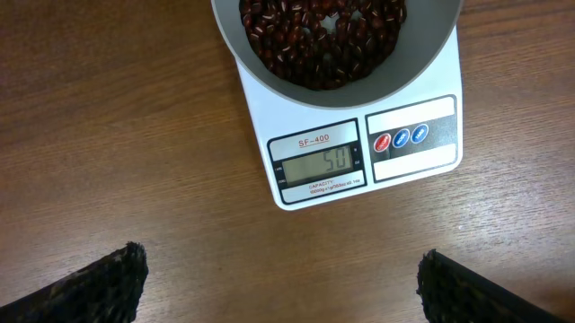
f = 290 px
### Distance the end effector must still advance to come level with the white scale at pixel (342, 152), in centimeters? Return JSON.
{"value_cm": 13.0}

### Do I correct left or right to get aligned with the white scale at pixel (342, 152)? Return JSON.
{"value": "right"}

